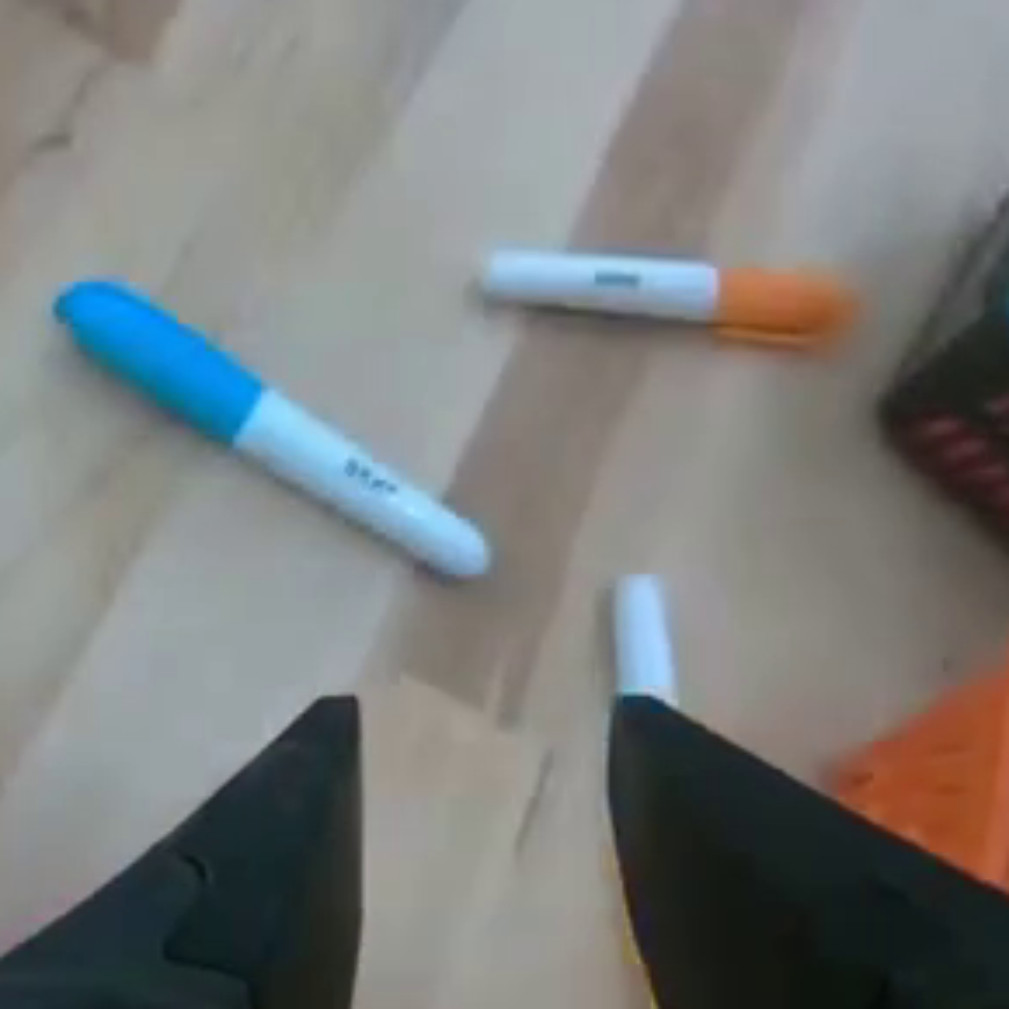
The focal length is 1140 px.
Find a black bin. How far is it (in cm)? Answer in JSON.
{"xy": [993, 422], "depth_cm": 22.6}
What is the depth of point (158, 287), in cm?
21.1
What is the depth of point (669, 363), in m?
0.24
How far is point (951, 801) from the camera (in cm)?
18.0
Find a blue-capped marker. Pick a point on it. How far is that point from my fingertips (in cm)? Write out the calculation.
Where the fingertips would meet: pixel (485, 729), depth ≈ 10.9 cm
Blue-capped marker: pixel (151, 353), depth ≈ 19.5 cm
Forward = object depth - fingertip depth = 19.5 - 10.9 = 8.6 cm
Right of the fingertips ≈ -4.9 cm
Down from the fingertips ≈ -5.0 cm
Total distance = √(forward² + right² + down²) = √(8.6² + (-4.9)² + (-5.0)²) = 11.1 cm
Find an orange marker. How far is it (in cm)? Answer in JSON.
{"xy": [770, 307], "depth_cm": 24.1}
